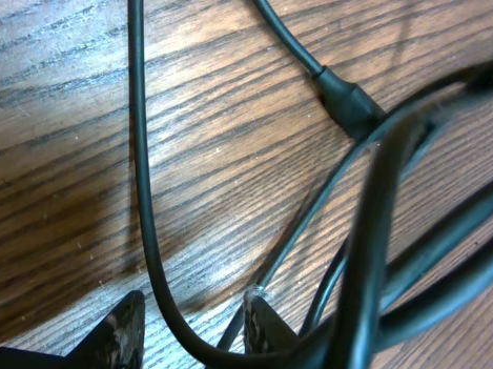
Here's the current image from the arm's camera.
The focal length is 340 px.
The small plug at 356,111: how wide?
Maybe 1.6 centimeters.
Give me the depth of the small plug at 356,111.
Estimated at 13.4 centimeters.
